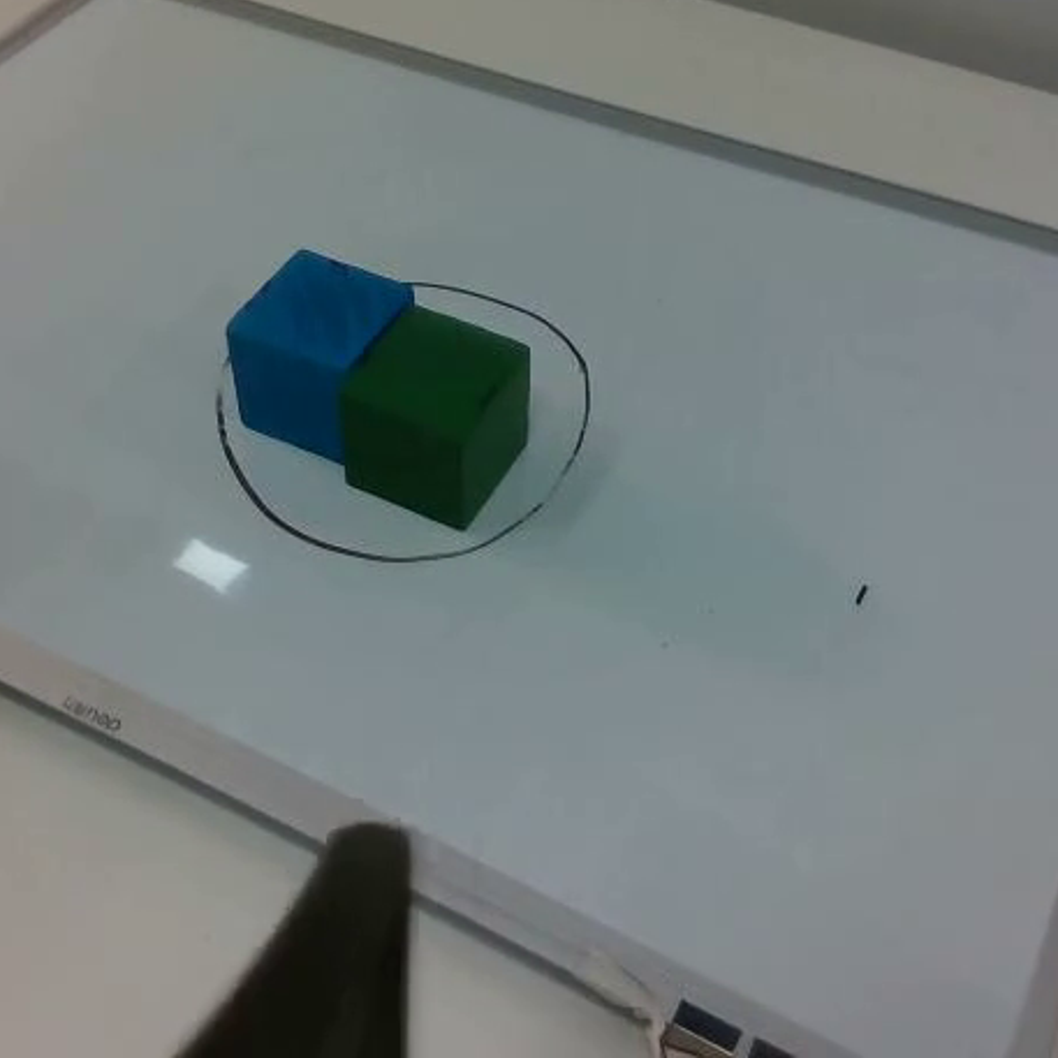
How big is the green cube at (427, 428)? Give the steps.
Physical size ~ 6.7 cm
Edges: (398, 502), (470, 324)
Size in pixels = sqrt((470 - 398)**2 + (502 - 324)**2) = 192 px
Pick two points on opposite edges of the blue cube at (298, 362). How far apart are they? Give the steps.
Physical size ~ 6.7 cm
Edges: (267, 433), (343, 264)
Size in pixels = sqrt((343 - 267)**2 + (433 - 264)**2) = 185 px
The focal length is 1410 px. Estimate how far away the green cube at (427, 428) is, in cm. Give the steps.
Distance = focal length * physical size / size in pixels = 1410 * 6.7 / 192 = 49.2 cm
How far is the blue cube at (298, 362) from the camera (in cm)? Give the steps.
Distance = focal length * physical size / size in pixels = 1410 * 6.7 / 185 = 51.1 cm
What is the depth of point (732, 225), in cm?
60.9
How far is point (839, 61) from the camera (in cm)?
70.0
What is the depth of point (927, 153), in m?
0.65
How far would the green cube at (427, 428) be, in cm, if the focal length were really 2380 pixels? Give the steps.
Distance = focal length * physical size / size in pixels = 2380 * 6.7 / 192 = 83.1 cm
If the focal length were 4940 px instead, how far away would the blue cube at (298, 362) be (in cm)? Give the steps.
Distance = focal length * physical size / size in pixels = 4940 * 6.7 / 185 = 178.9 cm
